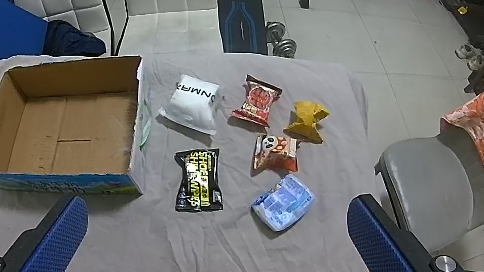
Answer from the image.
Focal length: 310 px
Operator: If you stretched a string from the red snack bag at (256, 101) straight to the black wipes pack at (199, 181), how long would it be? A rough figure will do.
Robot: 0.21 m
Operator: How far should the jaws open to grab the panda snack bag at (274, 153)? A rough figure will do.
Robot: 0.08 m
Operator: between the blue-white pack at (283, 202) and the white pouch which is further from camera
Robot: the white pouch
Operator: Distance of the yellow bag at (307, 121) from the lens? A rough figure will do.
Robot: 0.61 m
